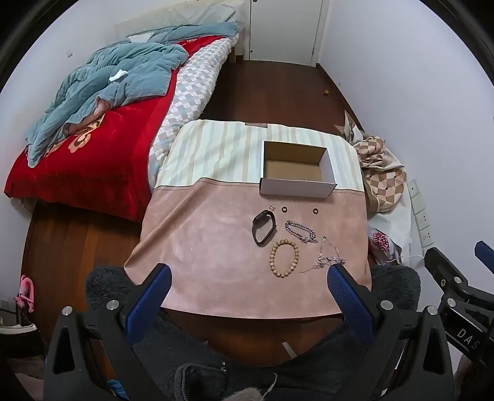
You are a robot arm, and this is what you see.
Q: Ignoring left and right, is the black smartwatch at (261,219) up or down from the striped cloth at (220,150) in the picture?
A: down
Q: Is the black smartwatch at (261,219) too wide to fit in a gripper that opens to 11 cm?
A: no
